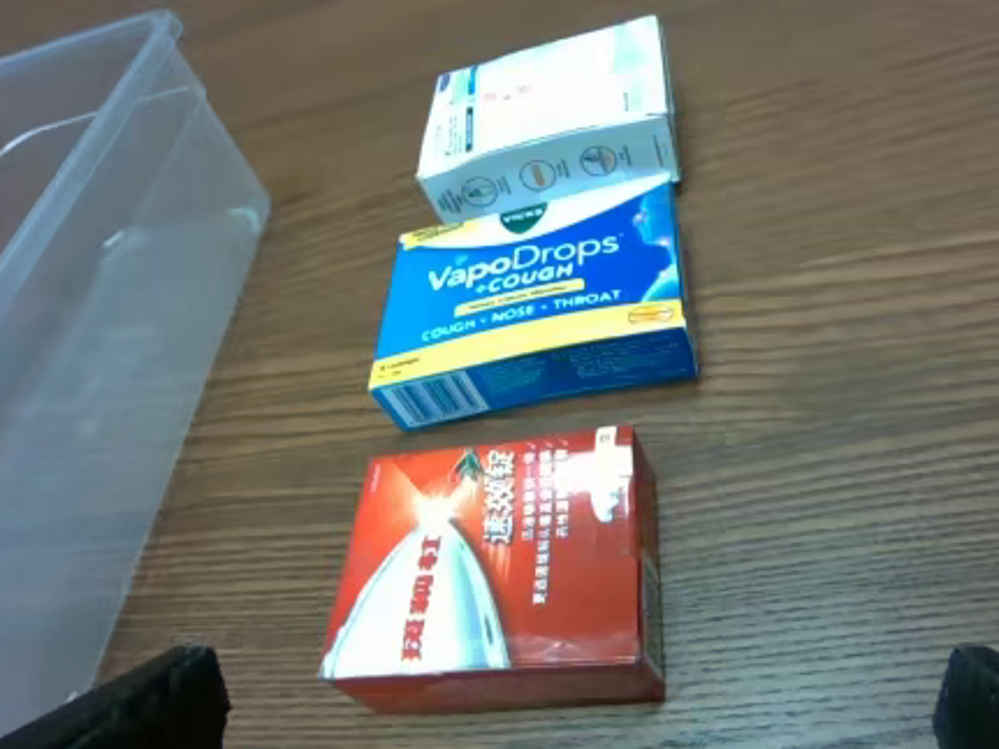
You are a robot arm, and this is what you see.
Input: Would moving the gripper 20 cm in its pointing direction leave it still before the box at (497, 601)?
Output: no
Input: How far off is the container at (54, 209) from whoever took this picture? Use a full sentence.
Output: The distance from the camera to the container at (54, 209) is 25.1 cm.
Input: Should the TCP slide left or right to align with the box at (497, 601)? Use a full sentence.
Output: Horizontally, the box at (497, 601) is offset from the gripper to the left.
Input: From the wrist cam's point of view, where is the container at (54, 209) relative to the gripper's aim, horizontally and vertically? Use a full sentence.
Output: Aligning the claw with the container at (54, 209) in the gripper's frame takes 17.5 cm to the left and 3.0 cm up.
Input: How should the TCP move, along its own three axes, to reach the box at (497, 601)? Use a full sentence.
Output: Move 2.0 cm to the left, 5.5 cm down and 8.7 cm forward.
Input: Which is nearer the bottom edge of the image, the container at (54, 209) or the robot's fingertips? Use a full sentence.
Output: The robot's fingertips are closer to the bottom edge than the container at (54, 209).
